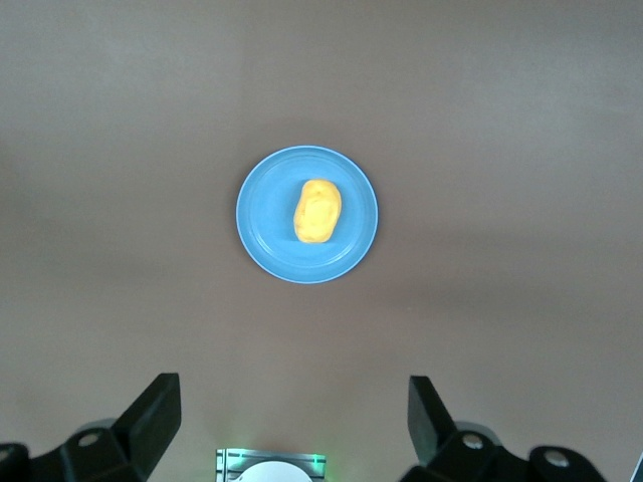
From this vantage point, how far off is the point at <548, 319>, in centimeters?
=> The depth is 61.5 centimeters.
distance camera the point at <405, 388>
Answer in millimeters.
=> Close to 648 millimeters.
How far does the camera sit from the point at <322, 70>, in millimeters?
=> I'd say 512 millimeters.
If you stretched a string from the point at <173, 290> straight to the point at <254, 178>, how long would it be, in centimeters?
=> The distance is about 22.1 centimeters.
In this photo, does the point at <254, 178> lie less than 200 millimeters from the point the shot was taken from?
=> No.
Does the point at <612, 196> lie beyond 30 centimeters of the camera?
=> Yes.
